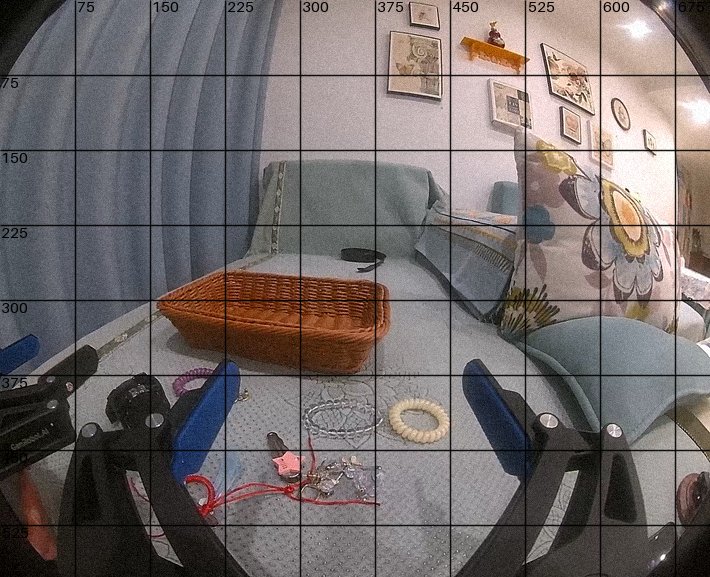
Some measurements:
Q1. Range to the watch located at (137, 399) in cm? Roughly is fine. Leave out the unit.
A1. 16

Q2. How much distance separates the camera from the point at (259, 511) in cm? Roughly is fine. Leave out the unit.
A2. 12

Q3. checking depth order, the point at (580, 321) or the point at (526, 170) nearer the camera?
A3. point at (580, 321)

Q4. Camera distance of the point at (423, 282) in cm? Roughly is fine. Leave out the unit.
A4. 78

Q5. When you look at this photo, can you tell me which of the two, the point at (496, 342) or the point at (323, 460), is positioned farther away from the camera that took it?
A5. point at (496, 342)

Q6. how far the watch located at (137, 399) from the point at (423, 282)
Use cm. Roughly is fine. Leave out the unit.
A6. 73

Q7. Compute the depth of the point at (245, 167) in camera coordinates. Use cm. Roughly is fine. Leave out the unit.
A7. 110

